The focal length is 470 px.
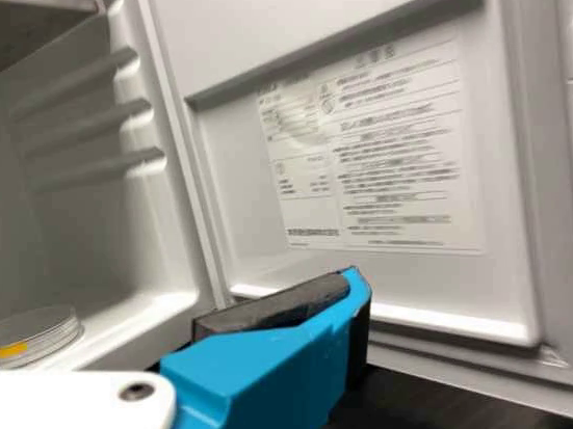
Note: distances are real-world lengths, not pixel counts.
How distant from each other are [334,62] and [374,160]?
65 millimetres

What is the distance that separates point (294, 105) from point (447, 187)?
0.397ft

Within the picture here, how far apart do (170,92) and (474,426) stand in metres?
0.346

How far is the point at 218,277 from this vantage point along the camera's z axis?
0.440 meters

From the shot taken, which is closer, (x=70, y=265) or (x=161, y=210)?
(x=161, y=210)

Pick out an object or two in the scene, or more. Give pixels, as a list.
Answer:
- petri dish (32, 334)

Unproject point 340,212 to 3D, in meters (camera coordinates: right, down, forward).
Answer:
(0.037, -0.001, 0.320)

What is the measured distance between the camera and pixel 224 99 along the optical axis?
0.373 meters

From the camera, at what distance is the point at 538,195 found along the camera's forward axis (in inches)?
8.68

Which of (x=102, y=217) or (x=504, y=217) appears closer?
(x=504, y=217)

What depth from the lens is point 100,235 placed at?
54.5 cm

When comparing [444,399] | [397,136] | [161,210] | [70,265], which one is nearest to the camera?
[397,136]

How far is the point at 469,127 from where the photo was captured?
9.43 inches

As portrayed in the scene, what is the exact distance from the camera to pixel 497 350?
25.5 centimetres

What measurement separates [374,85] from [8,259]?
512mm

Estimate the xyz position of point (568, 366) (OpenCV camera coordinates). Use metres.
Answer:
(0.138, 0.074, 0.229)

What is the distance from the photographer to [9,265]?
0.577 meters

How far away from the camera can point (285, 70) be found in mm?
316
